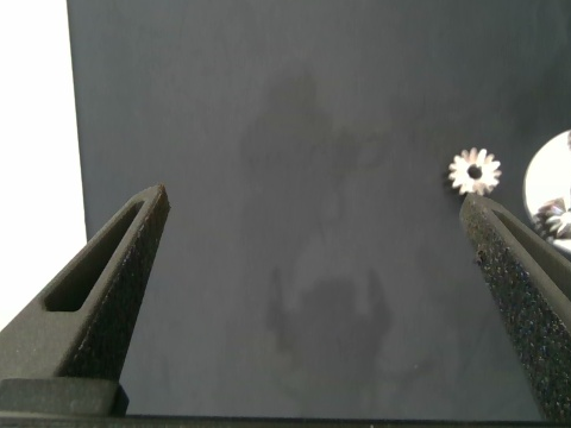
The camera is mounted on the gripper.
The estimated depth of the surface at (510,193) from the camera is 17 in.
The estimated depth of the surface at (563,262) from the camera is 4 in.
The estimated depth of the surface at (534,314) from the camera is 3 in.
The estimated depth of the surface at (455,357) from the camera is 16 in.
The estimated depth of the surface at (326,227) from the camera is 17 in.
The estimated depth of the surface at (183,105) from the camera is 19 in.
